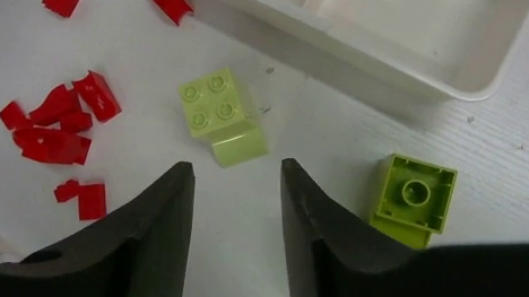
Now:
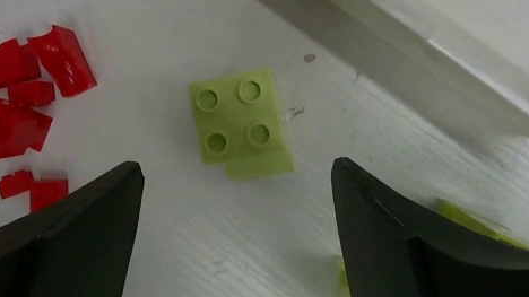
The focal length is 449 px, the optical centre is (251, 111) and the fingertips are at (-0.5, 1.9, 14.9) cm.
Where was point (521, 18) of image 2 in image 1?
[417, 21]
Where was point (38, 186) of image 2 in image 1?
[84, 191]
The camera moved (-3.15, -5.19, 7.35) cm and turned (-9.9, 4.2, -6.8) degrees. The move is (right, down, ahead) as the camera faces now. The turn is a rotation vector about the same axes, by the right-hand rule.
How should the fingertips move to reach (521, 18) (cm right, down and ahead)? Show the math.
Match in image 1: (417, 21)
Lens distortion: small
With the camera's turn undone = (417, 21) rotated by (9.9, -4.2, 6.8) degrees = (402, -41)
Parallax in x = 402 - 521 = -119 px
Pixels from centre = 402 - 251 = 151 px
Depth = (focal length * move right - pixels from centre * move ahead) / parallax = (449 * (-3.15) - 151 * 7.35) / (-119) = (-1414.35 - 1109.85) / (-119) = -2524.2 / (-119) = 21.2 cm
Right of the camera ~ 12.9 cm
Down from the camera ~ -4.5 cm
From the fingertips = (right, down, depth) - fingertips = (12.9, -4.5, 21.2) - (-0.5, 1.9, 14.9) = (13.4, -6.4, 6.3) cm
Between the fingers? no
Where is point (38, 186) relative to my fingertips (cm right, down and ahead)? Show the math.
Match in image 1: (84, 191)
Lens distortion: small
With the camera's turn undone = (84, 191) rotated by (9.9, -4.2, 6.8) degrees = (44, 91)
Parallax in y = 91 - 186 = -95 px
Pixels from centre = 91 - 111 = -20 px
Depth = (focal length * move down - pixels from centre * move ahead) / parallax = (449 * (-5.19) - (-20) * 7.35) / (-95) = (-2330.31 - (-147)) / (-95) = -2183.31 / (-95) = 23.0 cm
Right of the camera ~ -11.0 cm
Down from the camera ~ 3.9 cm
From the fingertips = (right, down, depth) - fingertips = (-11.0, 3.9, 23.0) - (-0.5, 1.9, 14.9) = (-10.5, 2.0, 8.1) cm
Between the fingers? no
